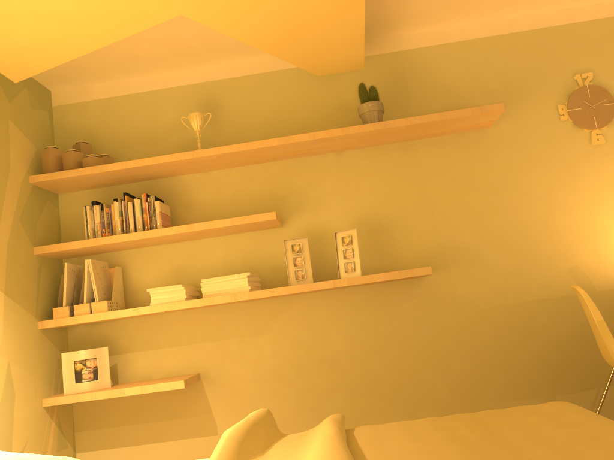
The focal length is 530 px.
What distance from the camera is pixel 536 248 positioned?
2989mm

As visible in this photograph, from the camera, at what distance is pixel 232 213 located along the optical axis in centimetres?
314

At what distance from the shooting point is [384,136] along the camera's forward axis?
2.98 metres

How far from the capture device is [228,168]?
10.4 feet

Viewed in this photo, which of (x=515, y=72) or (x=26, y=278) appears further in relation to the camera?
(x=515, y=72)

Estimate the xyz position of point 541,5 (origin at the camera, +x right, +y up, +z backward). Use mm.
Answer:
(1370, 1314, -3103)

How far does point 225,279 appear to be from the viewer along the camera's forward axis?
2847 mm

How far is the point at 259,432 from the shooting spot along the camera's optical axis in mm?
1709

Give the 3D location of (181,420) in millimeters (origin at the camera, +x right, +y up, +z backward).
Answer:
(-706, -1069, -2987)

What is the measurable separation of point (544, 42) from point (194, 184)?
2243 mm

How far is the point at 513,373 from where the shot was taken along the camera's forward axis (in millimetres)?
2903

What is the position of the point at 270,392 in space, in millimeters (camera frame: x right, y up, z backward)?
(-203, -908, -2977)

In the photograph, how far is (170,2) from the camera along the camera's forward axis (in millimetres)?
2177

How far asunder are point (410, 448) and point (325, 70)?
2.16 meters

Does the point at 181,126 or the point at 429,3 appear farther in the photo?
the point at 181,126

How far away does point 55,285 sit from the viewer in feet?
9.98

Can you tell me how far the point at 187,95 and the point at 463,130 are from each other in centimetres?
167

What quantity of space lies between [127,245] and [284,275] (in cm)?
90

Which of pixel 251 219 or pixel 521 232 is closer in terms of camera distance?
pixel 251 219

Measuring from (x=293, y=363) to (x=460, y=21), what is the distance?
2.23m

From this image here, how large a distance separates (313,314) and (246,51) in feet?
5.25
